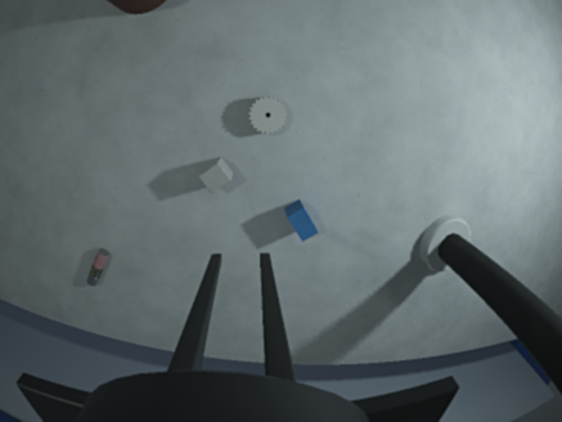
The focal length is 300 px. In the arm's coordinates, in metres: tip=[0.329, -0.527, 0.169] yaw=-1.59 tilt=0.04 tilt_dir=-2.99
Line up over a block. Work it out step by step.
Block: at (216, 175)
Where the gripper would land: (245, 178)
Gap right in the picture ~ -0.030 m
Gap up in the picture ~ 0.012 m
Picture right, in the arm's axes = (cos(yaw), sin(yaw)) = (cos(-1.59), sin(-1.59)) = (-0.019, -1.000)
Picture up, in the arm's axes = (-sin(yaw), cos(yaw)) = (1.000, -0.019)
Move = gap right * picture right + gap up * picture up = -0.030 * (-0.019, -1.000) + 0.012 * (1.000, -0.019) = (0.013, 0.030) m
Goal = tip + move = (0.329, -0.527) + (0.013, 0.030) = (0.342, -0.497) m
Length of the move = sqrt(0.013**2 + 0.030**2) = 0.033 m
Lined up before moving (within 0.02 m)? 0.033 >= 0.02, so no
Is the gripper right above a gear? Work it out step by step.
Gear: at (274, 117)
Where the gripper would land: (245, 178)
Gap right in the picture ~ 0.035 m
Gap up in the picture ~ 0.073 m
Picture right, in the arm's axes = (cos(yaw), sin(yaw)) = (cos(-1.59), sin(-1.59)) = (-0.019, -1.000)
Picture up, in the arm's axes = (-sin(yaw), cos(yaw)) = (1.000, -0.019)
Move = gap right * picture right + gap up * picture up = 0.035 * (-0.019, -1.000) + 0.073 * (1.000, -0.019) = (0.072, -0.036) m
Goal = tip + move = (0.329, -0.527) + (0.072, -0.036) = (0.401, -0.563) m
Length of the move = sqrt(0.072**2 + (-0.036)**2) = 0.080 m
Lined up (within 0.02 m)? 0.080 >= 0.02, so no
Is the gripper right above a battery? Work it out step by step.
Battery: at (98, 266)
Where the gripper would land: (245, 178)
Gap right in the picture ~ -0.218 m
Gap up in the picture ~ -0.117 m
Picture right, in the arm's axes = (cos(yaw), sin(yaw)) = (cos(-1.59), sin(-1.59)) = (-0.019, -1.000)
Picture up, in the arm's axes = (-sin(yaw), cos(yaw)) = (1.000, -0.019)
Move = gap right * picture right + gap up * picture up = -0.218 * (-0.019, -1.000) + (-0.117) * (1.000, -0.019) = (-0.113, 0.220) m
Goal = tip + move = (0.329, -0.527) + (-0.113, 0.220) = (0.216, -0.307) m
Length of the move = sqrt((-0.113)**2 + 0.220**2) = 0.247 m
Lined up (within 0.02 m)? 0.247 >= 0.02, so no
